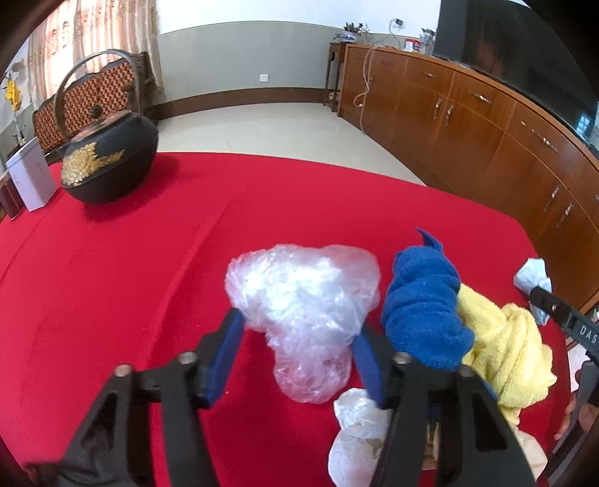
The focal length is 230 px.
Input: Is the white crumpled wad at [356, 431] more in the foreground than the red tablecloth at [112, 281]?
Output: Yep
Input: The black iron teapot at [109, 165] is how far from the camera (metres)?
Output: 0.183 metres
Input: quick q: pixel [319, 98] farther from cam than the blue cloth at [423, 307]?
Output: Yep
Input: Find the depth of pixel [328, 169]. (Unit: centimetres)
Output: 27.0 centimetres
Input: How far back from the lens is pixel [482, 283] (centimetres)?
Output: 16.6 centimetres
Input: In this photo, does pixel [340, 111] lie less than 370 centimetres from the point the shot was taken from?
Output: Yep
